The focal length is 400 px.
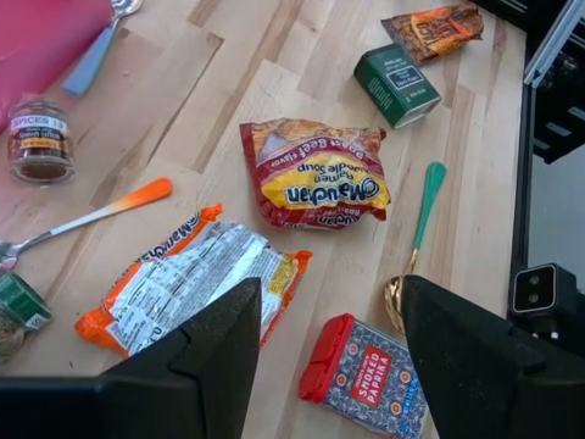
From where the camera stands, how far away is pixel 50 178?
297mm

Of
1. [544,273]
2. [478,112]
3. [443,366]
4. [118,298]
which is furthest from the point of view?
[478,112]

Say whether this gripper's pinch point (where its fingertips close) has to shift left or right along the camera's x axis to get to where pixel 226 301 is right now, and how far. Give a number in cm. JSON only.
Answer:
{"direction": "left", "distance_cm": 2.6}

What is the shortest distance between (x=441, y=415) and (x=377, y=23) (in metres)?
0.50

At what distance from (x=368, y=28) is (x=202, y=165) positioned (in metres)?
0.28

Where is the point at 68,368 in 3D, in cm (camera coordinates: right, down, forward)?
(-15.1, 10.1, 26.5)

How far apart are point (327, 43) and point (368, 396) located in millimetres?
370

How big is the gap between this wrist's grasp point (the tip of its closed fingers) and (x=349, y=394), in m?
0.19

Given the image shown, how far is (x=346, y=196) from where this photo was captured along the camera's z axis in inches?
12.84

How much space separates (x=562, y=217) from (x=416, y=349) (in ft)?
6.02

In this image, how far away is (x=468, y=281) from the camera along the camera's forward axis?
1.251 ft

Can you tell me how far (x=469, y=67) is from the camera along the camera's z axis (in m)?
0.51

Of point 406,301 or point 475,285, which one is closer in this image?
point 406,301

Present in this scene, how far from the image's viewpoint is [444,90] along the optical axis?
18.73 inches

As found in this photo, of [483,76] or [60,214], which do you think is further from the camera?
[483,76]

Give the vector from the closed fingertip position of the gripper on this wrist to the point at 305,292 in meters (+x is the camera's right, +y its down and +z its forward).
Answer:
(-0.001, 0.041, 0.222)

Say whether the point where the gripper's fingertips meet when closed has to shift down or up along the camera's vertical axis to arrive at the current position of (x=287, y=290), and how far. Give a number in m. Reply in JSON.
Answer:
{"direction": "down", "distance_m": 0.033}

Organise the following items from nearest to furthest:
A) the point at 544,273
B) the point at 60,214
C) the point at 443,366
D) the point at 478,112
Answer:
the point at 443,366
the point at 60,214
the point at 544,273
the point at 478,112

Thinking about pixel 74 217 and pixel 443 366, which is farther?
pixel 74 217

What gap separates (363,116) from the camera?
423mm

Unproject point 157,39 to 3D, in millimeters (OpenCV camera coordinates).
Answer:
(-131, -175, 386)

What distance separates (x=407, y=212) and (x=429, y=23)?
26.8cm

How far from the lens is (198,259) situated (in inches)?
10.92

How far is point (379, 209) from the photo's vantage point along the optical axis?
0.34 metres

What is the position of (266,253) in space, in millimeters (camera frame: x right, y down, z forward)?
(-20, 26, 302)

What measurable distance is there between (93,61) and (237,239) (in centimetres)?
20.9

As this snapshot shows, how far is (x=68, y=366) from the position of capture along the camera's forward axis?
26.5cm
